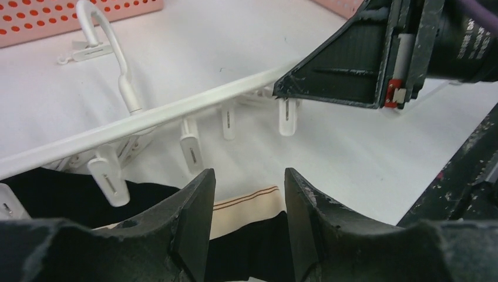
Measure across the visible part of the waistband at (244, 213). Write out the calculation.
Real span ≈ 2.8 cm
Edge pixels: (238, 197), (248, 223)
Span in the image = √((248 - 238)² + (223 - 197)²) = 28 px
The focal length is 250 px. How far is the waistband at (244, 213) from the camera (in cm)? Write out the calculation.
Distance = focal length · real span / span in the image = 250 · 2.8 / 28 = 25.0 cm
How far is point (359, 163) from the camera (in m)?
0.323
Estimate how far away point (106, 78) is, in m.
0.345
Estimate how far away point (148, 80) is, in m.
0.352
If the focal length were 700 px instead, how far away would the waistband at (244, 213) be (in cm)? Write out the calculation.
Distance = focal length · real span / span in the image = 700 · 2.8 / 28 = 70.0 cm
